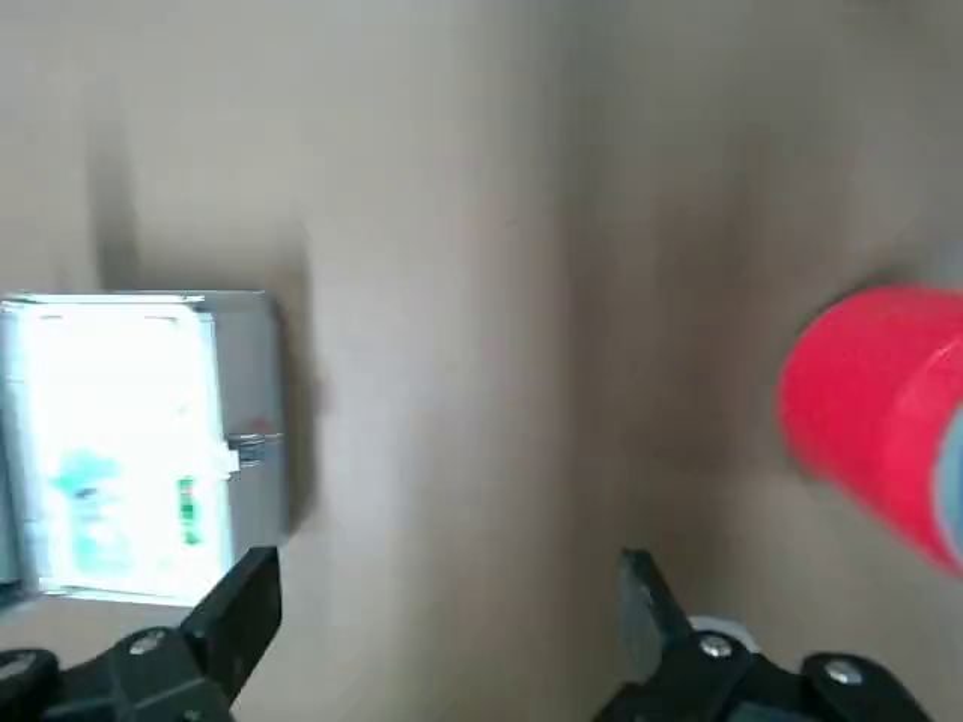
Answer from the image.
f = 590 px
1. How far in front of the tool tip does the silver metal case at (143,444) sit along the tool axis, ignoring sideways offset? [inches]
About 12.4 inches
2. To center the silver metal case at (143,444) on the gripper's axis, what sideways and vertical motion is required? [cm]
Left: 27.9 centimeters, then down: 5.2 centimeters
